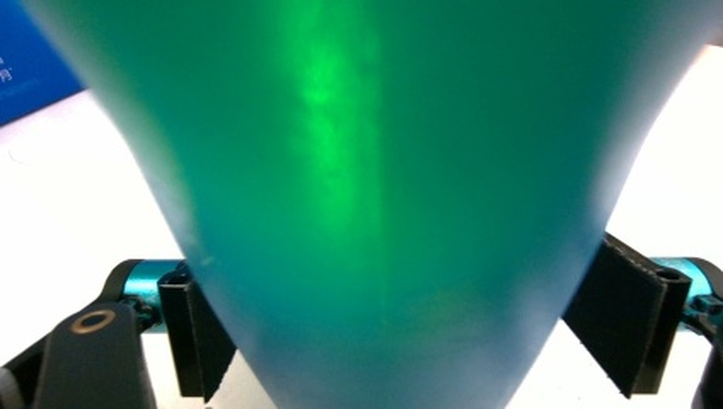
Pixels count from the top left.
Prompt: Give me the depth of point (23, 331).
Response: approximately 15.5 cm

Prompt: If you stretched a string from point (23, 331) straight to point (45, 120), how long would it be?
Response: approximately 17.5 cm

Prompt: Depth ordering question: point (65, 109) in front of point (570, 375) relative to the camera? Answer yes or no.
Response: no

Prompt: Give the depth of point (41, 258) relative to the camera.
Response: approximately 18.0 cm

